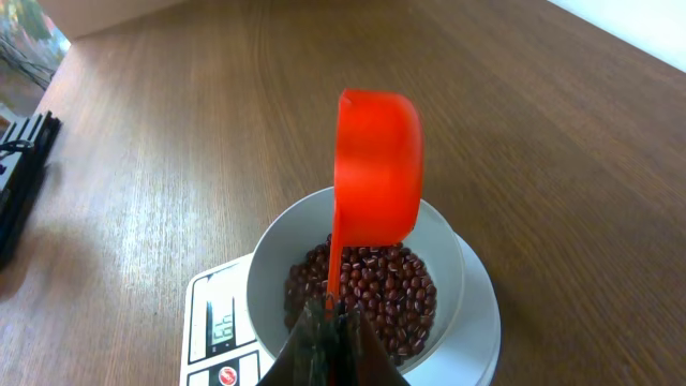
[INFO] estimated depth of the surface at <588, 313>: 23.1 cm
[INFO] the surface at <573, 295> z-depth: 24.0 cm
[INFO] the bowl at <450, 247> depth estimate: 19.3 cm
